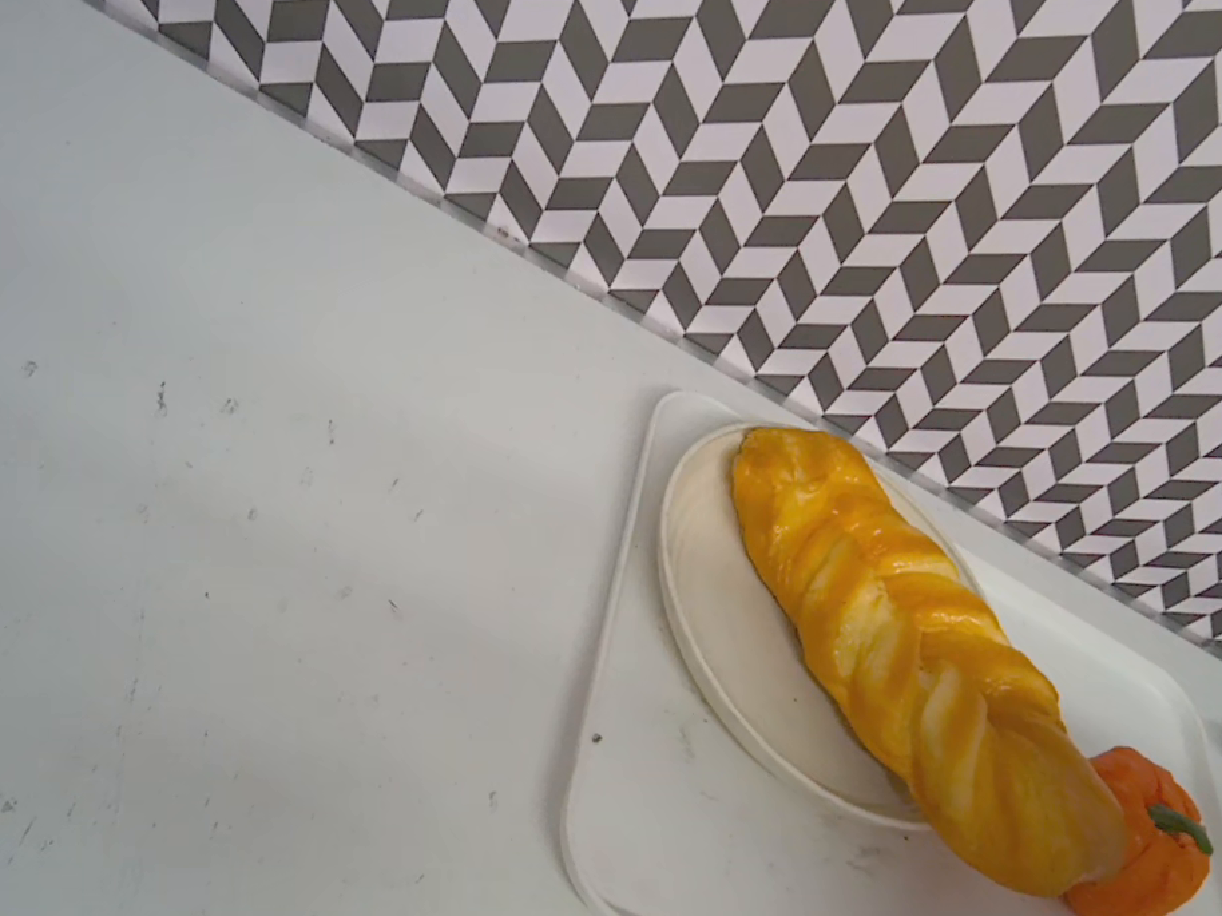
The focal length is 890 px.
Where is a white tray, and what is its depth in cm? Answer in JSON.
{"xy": [834, 911], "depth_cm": 35.7}
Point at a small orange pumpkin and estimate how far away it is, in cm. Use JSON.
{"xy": [1155, 883], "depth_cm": 38.8}
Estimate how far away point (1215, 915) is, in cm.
47.9
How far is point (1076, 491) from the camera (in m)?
0.555
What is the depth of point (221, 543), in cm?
31.8
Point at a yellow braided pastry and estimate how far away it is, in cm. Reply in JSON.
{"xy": [941, 694], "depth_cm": 36.2}
